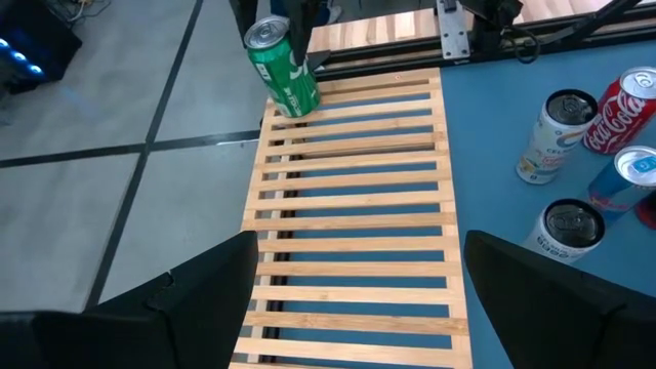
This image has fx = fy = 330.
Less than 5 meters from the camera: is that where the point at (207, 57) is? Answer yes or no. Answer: Yes.
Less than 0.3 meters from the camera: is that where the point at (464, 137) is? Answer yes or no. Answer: No.
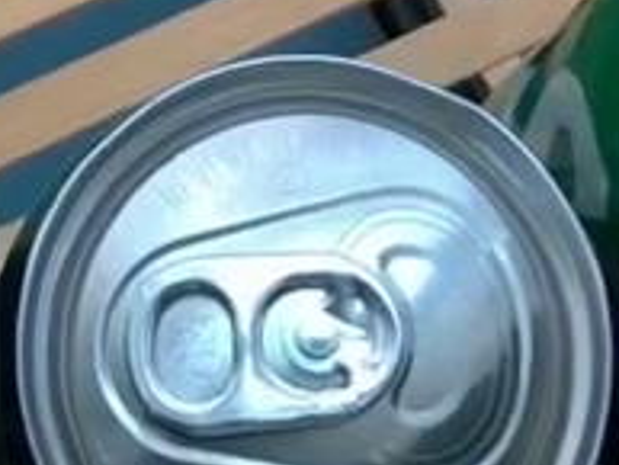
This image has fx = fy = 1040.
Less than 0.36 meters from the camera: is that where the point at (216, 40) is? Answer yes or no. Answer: Yes.
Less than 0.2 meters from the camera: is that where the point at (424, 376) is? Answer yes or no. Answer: Yes.
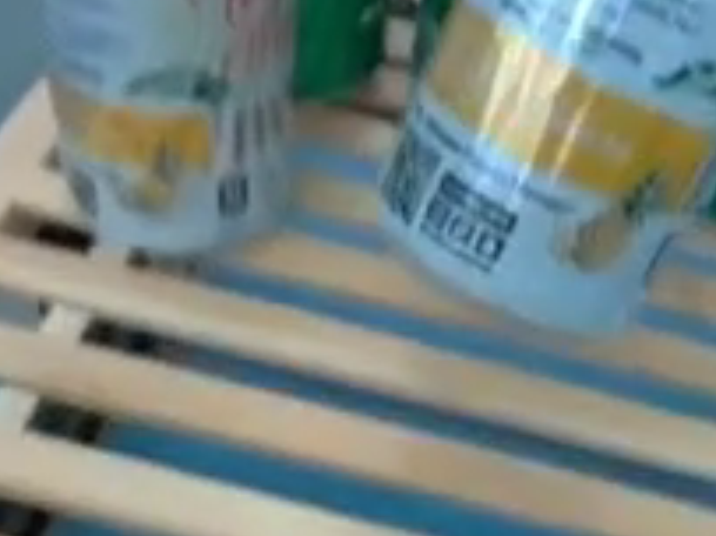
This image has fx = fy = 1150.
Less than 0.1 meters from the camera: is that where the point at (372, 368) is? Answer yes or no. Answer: No.
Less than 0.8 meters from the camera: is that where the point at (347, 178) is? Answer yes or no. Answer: Yes.
